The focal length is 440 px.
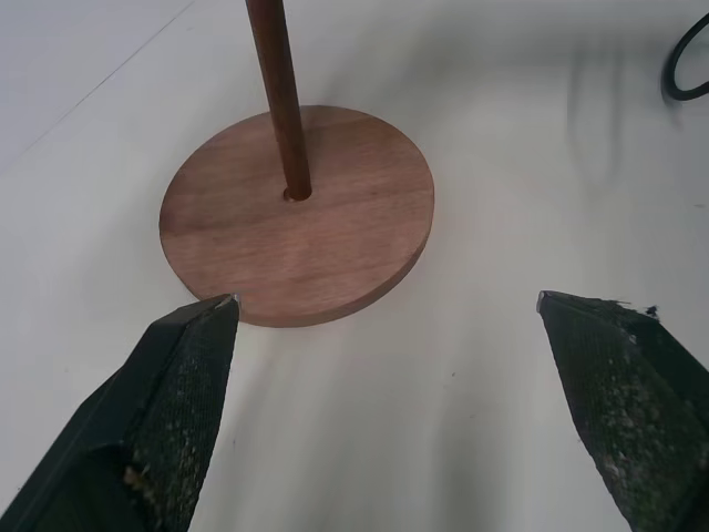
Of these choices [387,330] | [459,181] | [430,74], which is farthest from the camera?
[430,74]

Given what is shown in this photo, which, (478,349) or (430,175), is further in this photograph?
(430,175)

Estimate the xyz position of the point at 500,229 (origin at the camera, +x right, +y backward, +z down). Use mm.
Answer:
(71, -213, -19)

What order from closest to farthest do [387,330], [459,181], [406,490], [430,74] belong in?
[406,490]
[387,330]
[459,181]
[430,74]

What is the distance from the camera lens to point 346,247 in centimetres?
20.2

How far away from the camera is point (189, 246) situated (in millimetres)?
210

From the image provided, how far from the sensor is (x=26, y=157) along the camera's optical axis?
27.3 cm

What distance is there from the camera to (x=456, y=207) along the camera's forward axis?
22.2 centimetres

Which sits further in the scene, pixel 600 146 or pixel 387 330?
pixel 600 146

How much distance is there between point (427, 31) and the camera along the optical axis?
1.005 ft

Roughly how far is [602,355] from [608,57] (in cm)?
27.5

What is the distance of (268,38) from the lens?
0.153m

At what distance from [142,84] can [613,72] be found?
313 mm

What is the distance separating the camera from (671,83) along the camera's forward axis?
0.844ft

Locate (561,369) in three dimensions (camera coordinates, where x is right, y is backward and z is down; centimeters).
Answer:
(4.5, -9.5, 2.2)

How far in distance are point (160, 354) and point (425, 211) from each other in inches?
6.33

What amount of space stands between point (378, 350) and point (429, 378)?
2.4 cm

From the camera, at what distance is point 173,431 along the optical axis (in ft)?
0.219

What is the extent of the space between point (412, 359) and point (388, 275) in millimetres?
38

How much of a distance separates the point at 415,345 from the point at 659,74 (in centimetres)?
23.3

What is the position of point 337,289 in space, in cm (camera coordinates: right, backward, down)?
(-0.7, -19.1, 0.9)

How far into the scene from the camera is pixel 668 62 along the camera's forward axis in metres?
0.268
